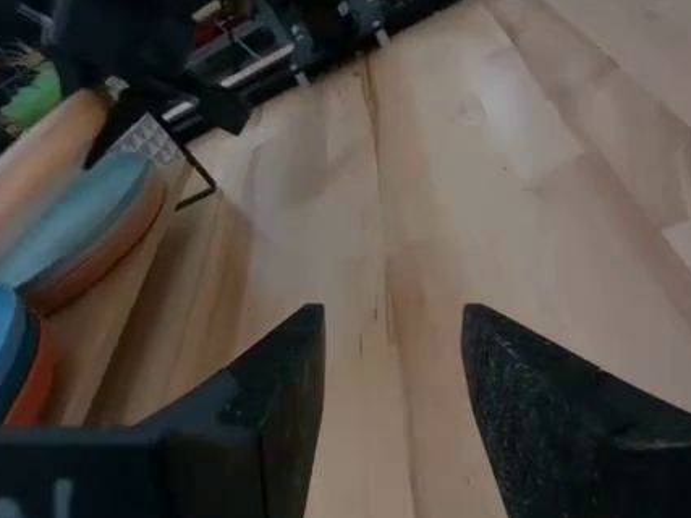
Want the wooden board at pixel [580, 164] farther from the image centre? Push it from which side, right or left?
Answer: Left
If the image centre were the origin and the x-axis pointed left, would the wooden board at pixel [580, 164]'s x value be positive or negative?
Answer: Negative
